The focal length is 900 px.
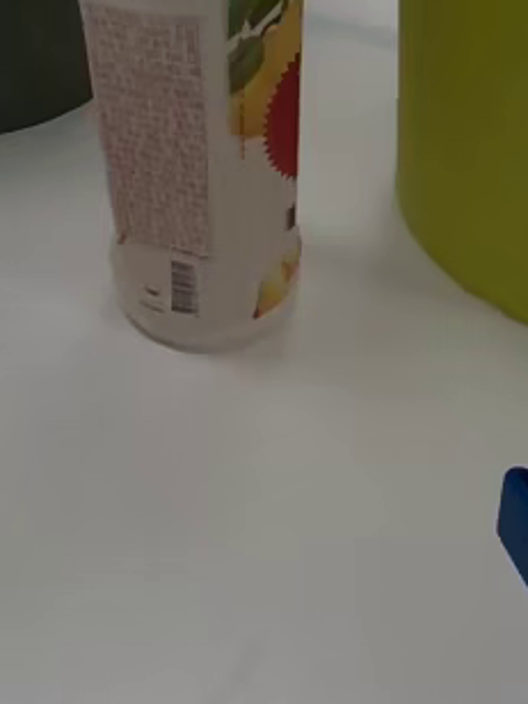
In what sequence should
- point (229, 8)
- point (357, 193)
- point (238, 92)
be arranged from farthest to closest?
point (357, 193)
point (238, 92)
point (229, 8)

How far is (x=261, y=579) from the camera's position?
26.3cm

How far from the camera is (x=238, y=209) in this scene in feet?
0.88

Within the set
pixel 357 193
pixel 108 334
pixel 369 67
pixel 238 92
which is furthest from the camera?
pixel 369 67

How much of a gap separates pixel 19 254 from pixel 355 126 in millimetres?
160

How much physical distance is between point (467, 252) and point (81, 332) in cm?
13.9

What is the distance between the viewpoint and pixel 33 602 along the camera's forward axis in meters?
0.26

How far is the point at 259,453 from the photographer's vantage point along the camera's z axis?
11.46 inches

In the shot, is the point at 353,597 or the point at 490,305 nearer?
the point at 353,597

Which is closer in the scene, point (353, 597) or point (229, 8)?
point (229, 8)

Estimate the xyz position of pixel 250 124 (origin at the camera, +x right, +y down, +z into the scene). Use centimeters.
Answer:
(-0.4, -6.4, 24.8)

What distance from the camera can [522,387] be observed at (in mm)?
310

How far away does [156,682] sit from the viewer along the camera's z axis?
0.24 meters

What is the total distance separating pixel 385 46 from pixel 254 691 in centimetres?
31.6

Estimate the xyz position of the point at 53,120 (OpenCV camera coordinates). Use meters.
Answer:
(-0.098, -0.109, 0.407)

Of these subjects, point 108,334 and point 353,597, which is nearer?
point 353,597

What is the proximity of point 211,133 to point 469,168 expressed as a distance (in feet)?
0.31

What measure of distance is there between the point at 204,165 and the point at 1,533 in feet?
0.41

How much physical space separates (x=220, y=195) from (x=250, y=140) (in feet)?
0.06

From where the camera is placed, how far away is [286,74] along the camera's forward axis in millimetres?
246

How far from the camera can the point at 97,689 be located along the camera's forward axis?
0.791 feet

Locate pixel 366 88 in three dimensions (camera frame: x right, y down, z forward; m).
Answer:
(0.048, -0.125, 0.419)

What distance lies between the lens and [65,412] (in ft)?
0.98
